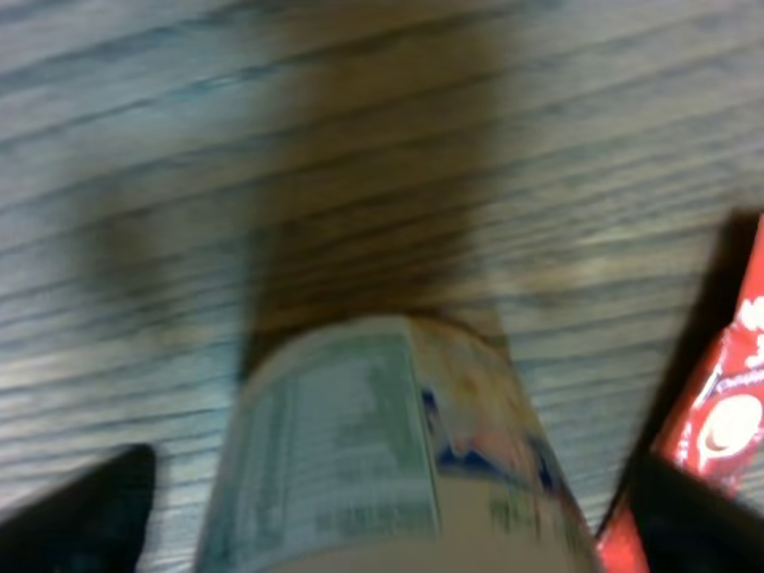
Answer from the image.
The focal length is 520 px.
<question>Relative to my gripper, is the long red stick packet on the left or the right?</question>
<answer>Right</answer>
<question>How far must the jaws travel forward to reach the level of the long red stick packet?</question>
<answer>1.2 inches</answer>
